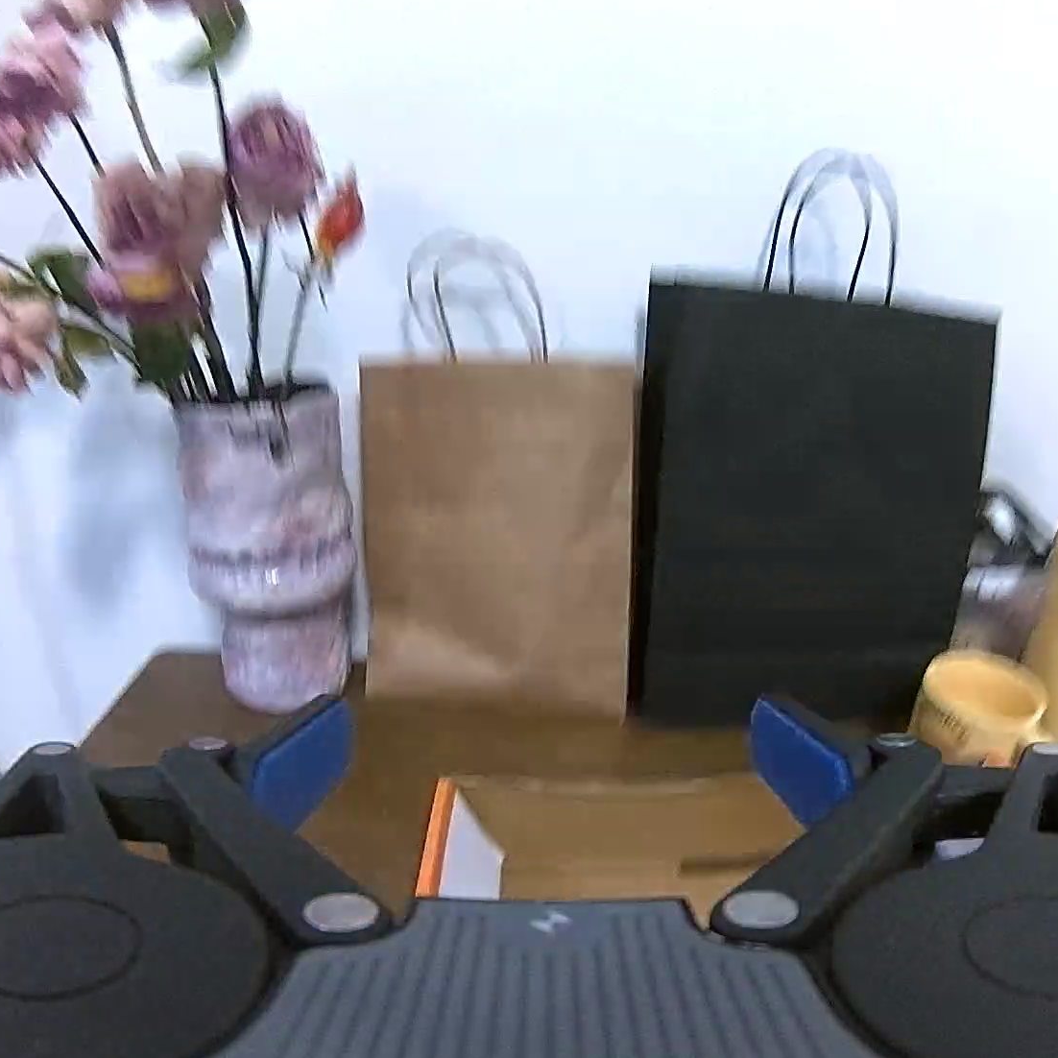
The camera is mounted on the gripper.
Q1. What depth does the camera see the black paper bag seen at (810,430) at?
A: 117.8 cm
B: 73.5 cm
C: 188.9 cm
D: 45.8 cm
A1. D

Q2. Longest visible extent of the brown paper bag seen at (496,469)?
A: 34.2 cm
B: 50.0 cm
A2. A

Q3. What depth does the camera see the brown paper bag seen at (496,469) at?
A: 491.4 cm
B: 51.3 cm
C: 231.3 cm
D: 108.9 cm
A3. B

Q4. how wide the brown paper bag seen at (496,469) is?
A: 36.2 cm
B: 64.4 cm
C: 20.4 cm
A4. C

